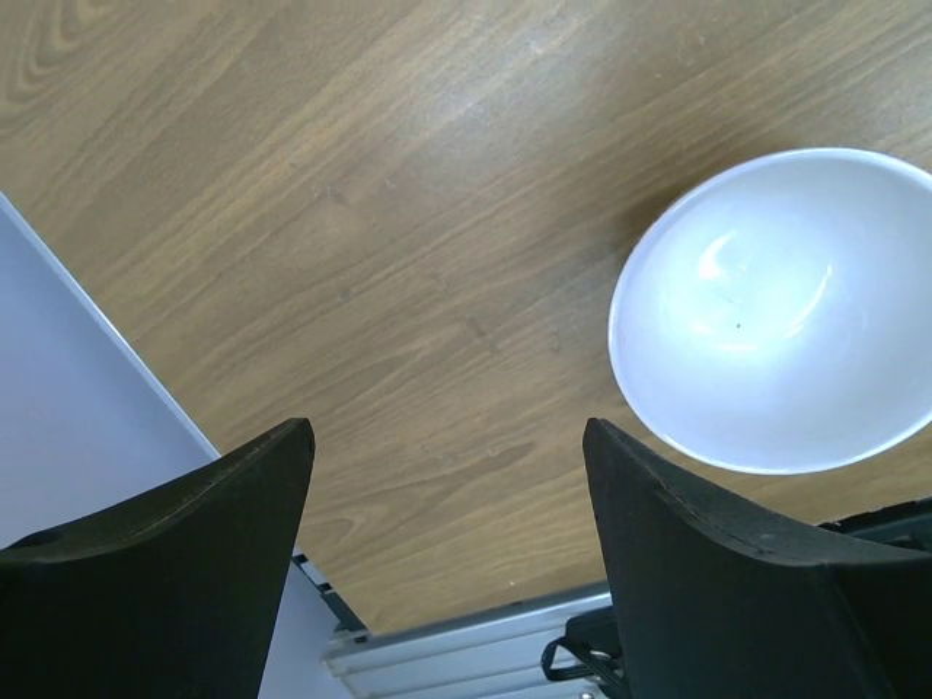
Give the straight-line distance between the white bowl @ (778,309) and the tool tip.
The Euclidean distance from the gripper fingertips to the white bowl is 164mm.
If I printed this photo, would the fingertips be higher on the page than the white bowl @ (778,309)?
No.
